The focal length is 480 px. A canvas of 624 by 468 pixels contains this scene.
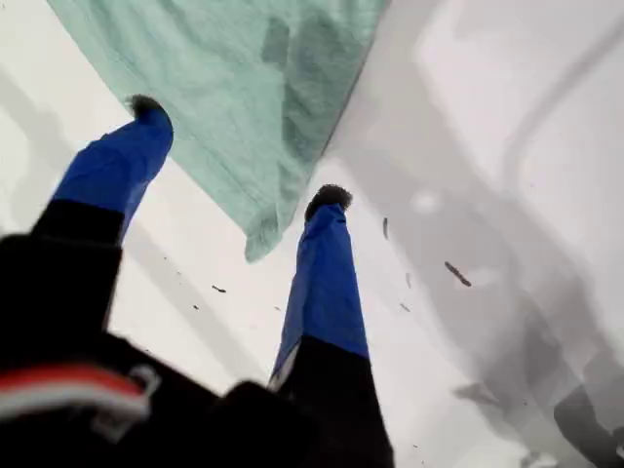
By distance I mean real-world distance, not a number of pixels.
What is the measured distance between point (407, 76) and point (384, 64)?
11 millimetres

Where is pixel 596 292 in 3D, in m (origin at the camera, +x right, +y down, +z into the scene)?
(0.117, 0.024, 0.197)

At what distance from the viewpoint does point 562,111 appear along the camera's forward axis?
168 millimetres

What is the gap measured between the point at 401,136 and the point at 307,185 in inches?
2.32

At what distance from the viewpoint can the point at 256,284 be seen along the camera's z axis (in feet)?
1.014

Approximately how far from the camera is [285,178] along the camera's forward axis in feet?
0.834

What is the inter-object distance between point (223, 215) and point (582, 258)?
194 mm

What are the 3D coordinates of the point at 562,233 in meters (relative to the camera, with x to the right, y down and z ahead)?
(0.101, 0.000, 0.192)

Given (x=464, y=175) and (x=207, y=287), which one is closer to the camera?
(x=464, y=175)

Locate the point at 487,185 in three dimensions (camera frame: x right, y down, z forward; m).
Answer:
(0.073, -0.020, 0.197)

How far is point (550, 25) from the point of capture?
0.513 feet

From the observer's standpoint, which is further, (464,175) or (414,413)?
(414,413)

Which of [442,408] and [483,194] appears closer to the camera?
[483,194]

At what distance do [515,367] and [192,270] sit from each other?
21.4 cm

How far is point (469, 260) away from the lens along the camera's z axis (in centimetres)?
22.0

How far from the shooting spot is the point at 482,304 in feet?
0.749

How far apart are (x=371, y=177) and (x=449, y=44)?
70 millimetres

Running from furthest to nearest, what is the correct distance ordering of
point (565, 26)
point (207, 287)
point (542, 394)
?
1. point (207, 287)
2. point (542, 394)
3. point (565, 26)

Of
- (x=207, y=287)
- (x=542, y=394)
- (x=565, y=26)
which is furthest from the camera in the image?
(x=207, y=287)

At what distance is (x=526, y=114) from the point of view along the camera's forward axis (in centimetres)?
17.5

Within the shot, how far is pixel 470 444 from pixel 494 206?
0.505ft

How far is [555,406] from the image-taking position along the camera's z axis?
0.774 ft

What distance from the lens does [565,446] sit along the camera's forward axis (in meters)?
0.245
